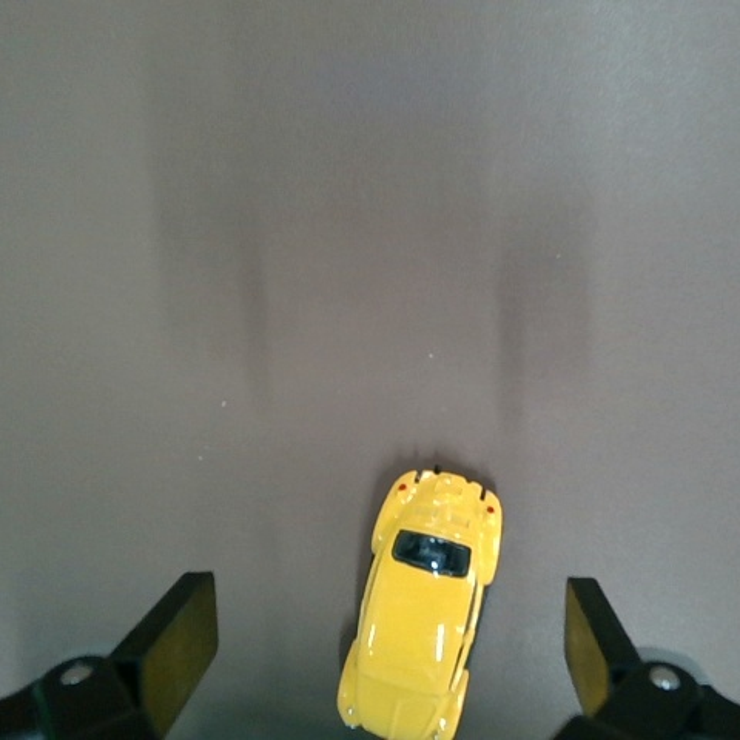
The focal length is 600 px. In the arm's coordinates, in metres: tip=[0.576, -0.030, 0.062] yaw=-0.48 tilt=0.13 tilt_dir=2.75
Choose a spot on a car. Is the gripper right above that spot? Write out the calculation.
Car: at (420, 606)
Spot straight below the gripper: (418, 530)
Gap right in the image ≈ 0.001 m
Gap up in the image ≈ -0.025 m
Image right, in the arm's axes = (cos(yaw), sin(yaw)) = (cos(-0.48), sin(-0.48)) = (0.887, -0.462)
Image up, in the arm's axes = (-sin(yaw), cos(yaw)) = (0.462, 0.887)
Move = gap right × image right + gap up × image up = 0.001 × (0.887, -0.462) + (-0.025) × (0.462, 0.887) = (-0.011, -0.023) m
New position = tip + move = (0.576, -0.030) + (-0.011, -0.023) = (0.565, -0.053) m
Distance to move = √((-0.011)² + (-0.023)²) = 0.025 m
Lined up (within 0.02 m)? 0.025 ≥ 0.02, so no
